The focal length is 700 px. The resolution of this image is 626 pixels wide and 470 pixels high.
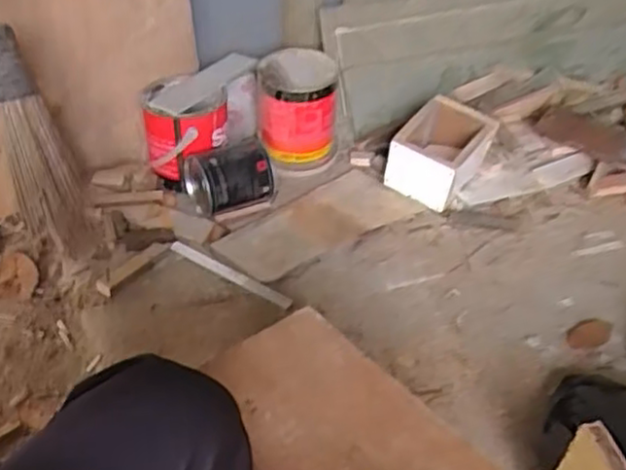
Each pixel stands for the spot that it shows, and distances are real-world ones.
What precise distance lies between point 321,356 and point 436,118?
0.695 metres

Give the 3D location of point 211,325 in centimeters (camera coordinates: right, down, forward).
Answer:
(-15.5, 13.8, 104.2)

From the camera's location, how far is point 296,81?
1274 mm

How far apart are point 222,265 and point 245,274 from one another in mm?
42

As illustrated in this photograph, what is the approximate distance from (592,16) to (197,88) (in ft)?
2.921

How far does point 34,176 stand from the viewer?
1132mm

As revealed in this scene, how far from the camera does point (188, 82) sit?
129.2 cm

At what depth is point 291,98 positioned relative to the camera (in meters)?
1.288

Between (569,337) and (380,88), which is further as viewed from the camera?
(380,88)

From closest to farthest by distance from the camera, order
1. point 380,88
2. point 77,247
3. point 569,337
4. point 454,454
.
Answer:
point 454,454 < point 569,337 < point 77,247 < point 380,88

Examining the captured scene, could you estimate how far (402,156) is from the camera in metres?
1.233

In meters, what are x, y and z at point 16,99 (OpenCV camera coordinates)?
(-0.451, -0.204, 1.053)

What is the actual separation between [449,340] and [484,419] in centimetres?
14.4

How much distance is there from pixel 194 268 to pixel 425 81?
2.154 ft

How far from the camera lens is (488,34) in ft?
4.941

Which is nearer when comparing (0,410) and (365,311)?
(0,410)

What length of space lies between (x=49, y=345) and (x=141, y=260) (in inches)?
7.63

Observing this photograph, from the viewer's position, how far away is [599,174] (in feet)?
4.331

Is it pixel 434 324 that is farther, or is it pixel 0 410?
pixel 434 324

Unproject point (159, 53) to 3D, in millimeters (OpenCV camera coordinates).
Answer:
(-283, -331, 1299)

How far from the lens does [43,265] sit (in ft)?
3.706

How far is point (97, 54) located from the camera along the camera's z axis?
124.4 cm

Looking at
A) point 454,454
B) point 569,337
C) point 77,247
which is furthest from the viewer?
point 77,247
